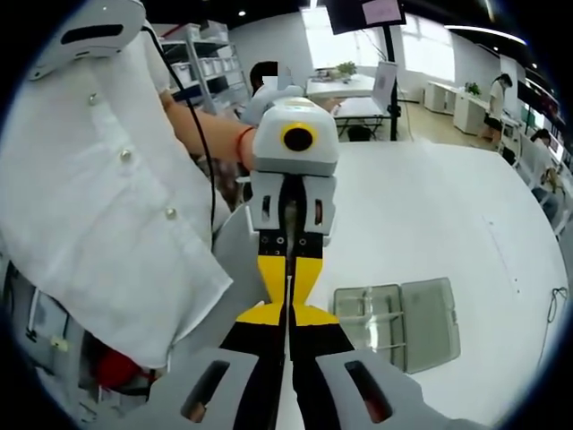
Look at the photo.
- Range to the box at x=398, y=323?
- 23.8 centimeters
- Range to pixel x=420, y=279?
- 29.7 centimeters
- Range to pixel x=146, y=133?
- 15.4 centimeters
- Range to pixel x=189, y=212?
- 21.3 centimeters
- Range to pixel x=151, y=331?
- 14.4 centimeters
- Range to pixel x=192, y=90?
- 168.8 centimeters
